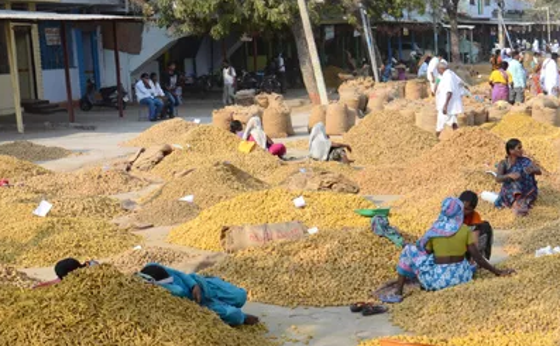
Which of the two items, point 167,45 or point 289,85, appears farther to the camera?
point 289,85

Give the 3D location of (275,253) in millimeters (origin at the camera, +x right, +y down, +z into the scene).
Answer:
(-37, 707, 8164)

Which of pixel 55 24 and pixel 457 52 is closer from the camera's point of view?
pixel 55 24

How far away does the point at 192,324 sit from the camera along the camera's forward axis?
19.9 feet

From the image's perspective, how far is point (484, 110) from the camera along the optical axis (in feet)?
56.2

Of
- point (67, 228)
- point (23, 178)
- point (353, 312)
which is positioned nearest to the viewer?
point (353, 312)

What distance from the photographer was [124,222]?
10.5 m

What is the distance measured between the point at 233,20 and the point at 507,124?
11838 millimetres

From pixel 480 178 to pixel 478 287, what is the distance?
149 inches

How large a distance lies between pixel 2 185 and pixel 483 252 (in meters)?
6.74

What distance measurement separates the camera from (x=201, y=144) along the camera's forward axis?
14823 millimetres

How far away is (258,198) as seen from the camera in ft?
32.3

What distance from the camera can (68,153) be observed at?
54.8 ft

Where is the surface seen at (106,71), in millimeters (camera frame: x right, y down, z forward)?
(-5408, -3168, 29125)

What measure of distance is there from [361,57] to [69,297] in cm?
3662

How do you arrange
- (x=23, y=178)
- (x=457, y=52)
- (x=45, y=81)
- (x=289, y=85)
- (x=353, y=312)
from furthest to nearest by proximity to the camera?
1. (x=457, y=52)
2. (x=289, y=85)
3. (x=45, y=81)
4. (x=23, y=178)
5. (x=353, y=312)

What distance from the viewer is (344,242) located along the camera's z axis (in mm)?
8094

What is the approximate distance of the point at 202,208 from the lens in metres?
10.8

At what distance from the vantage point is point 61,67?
2709 centimetres

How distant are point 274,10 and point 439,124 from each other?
1082cm

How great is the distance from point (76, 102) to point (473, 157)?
58.4 ft

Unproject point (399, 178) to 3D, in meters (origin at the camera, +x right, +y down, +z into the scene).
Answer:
(1.56, 0.07, 12.00)

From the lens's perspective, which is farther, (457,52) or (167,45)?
(457,52)
